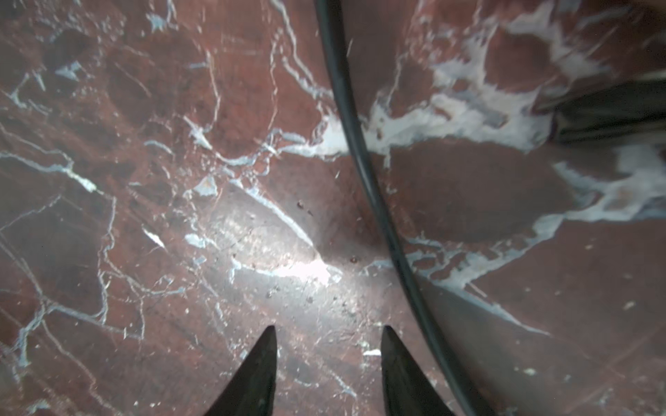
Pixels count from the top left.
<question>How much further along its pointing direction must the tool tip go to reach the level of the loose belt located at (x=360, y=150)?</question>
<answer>About 4.5 cm.</answer>
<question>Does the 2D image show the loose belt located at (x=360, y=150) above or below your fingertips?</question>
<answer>In the 2D image, the loose belt located at (x=360, y=150) is above the fingertips.</answer>
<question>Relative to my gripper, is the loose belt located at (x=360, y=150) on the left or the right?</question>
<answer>Right, as far as I can tell.</answer>
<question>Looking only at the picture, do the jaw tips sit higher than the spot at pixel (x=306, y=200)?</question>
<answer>No.</answer>
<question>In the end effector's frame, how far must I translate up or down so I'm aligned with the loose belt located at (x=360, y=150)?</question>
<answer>Move 6.0 cm up.</answer>
